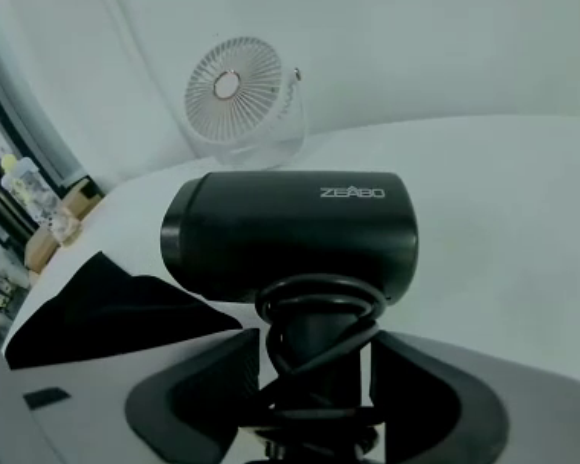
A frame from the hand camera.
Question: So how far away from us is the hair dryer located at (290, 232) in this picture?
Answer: roughly 10.5 centimetres

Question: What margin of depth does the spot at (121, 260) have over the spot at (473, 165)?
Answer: roughly 10.3 centimetres

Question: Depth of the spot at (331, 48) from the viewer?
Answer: roughly 32.0 centimetres

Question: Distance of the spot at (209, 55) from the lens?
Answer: roughly 26.0 centimetres

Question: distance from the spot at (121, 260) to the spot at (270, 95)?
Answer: roughly 29.9 centimetres

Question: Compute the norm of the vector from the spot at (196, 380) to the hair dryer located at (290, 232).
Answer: roughly 6.9 centimetres

